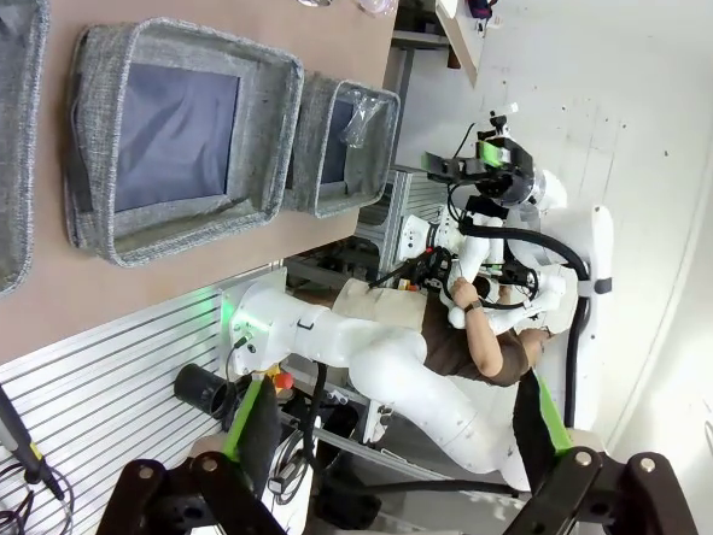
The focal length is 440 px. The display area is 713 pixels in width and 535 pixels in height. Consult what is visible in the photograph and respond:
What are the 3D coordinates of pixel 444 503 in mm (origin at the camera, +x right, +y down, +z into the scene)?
(709, 1933, 3177)

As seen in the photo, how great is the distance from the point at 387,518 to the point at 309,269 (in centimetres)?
212.7

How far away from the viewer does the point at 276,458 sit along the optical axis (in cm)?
106.8

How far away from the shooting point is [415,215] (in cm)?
213.4

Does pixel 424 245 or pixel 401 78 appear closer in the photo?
pixel 424 245

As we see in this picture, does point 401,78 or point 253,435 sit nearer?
point 253,435

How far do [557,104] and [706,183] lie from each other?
1291mm

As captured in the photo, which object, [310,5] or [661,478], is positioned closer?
[661,478]

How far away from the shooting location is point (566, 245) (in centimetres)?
64.7

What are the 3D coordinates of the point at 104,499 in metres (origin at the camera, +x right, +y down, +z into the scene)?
(-0.475, 0.429, 0.638)

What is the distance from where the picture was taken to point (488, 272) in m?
1.933

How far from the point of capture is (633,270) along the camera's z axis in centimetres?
284.5

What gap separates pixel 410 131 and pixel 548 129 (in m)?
1.101

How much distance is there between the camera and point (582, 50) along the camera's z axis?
2.634 m

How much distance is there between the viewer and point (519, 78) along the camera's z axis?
2921 millimetres

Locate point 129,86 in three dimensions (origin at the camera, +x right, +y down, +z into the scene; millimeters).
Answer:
(-228, -182, 372)

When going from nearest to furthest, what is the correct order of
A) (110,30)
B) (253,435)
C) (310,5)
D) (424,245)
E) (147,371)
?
(253,435) → (110,30) → (310,5) → (147,371) → (424,245)

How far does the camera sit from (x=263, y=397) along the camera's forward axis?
5.20 inches

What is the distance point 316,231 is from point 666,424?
2935 mm

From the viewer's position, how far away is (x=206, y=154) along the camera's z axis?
0.514 meters

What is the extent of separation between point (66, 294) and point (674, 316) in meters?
3.574

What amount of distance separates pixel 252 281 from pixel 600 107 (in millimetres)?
2926

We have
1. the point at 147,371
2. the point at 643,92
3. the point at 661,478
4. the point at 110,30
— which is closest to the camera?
the point at 661,478
